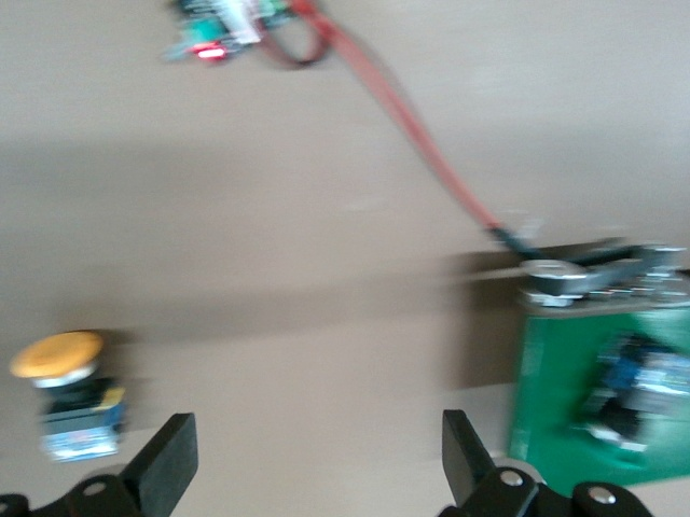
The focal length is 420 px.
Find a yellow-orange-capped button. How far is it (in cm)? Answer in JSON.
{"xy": [65, 393], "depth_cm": 24.7}
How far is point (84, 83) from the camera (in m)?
0.22
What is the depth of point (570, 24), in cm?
25.2
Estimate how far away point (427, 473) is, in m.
0.36
